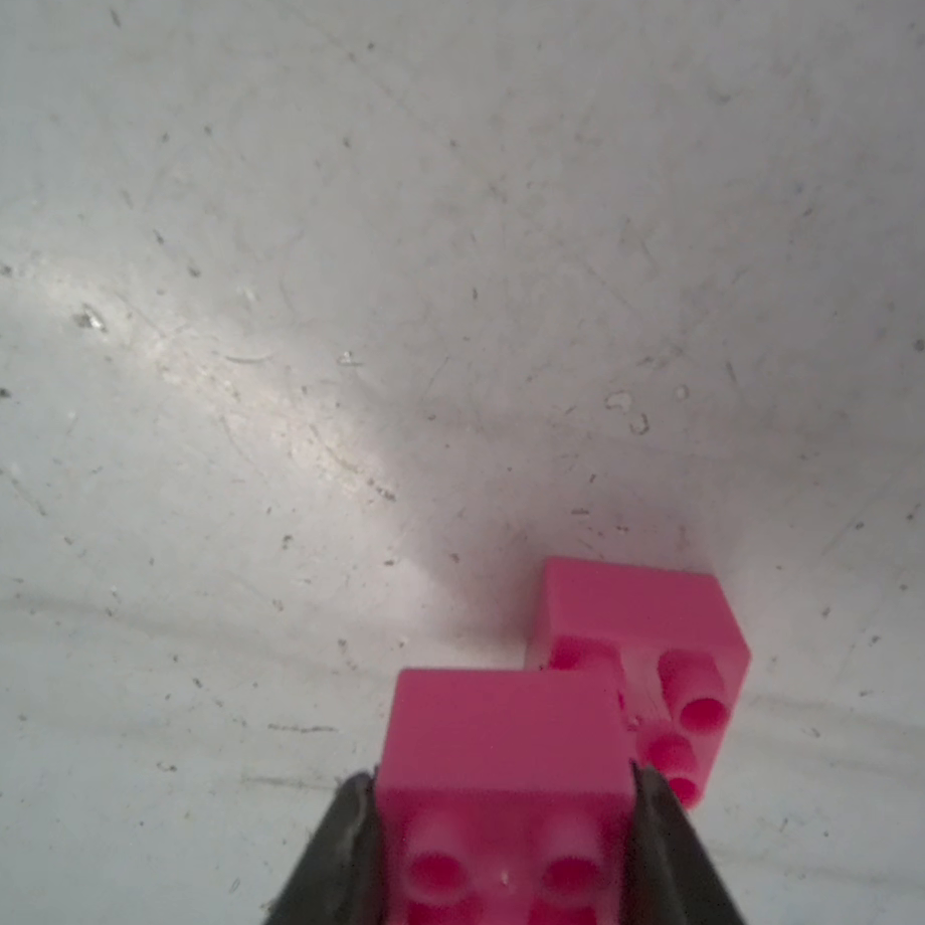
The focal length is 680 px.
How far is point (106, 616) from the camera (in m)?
0.123
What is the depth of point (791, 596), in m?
0.123
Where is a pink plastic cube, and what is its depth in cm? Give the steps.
Pixel: (507, 756)
Endpoints: (383, 826), (628, 831)
Span in pixels = √((628 - 383)² + (831 - 826)²) = 245 px
True span ≈ 2.9 cm
Distance = focal length · true span / span in pixels = 680 · 2.9 / 245 = 8.0 cm
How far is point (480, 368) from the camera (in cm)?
10.6
